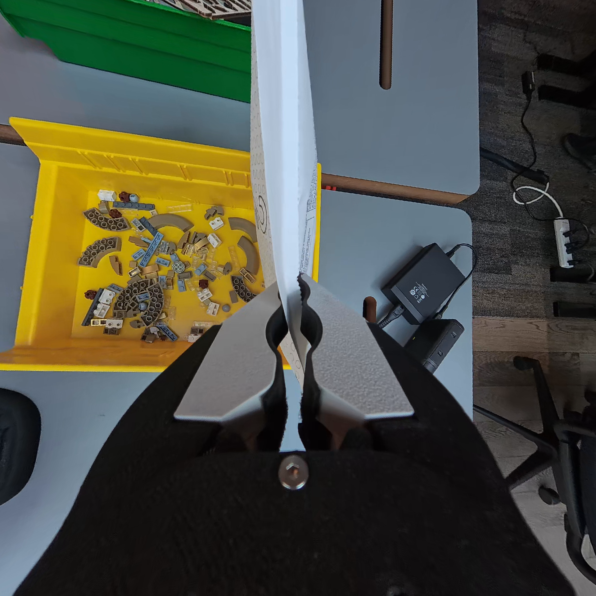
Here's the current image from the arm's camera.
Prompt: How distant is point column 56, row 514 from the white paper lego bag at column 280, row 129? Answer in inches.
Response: ~17.7 in

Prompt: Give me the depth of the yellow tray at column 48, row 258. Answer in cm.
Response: ~26.3 cm

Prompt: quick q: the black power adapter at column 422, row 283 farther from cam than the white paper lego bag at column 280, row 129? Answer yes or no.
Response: yes

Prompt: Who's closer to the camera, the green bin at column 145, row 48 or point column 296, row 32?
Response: point column 296, row 32

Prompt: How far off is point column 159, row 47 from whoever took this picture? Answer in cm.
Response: ~27.7 cm

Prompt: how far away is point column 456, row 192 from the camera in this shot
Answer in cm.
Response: ~39.5 cm

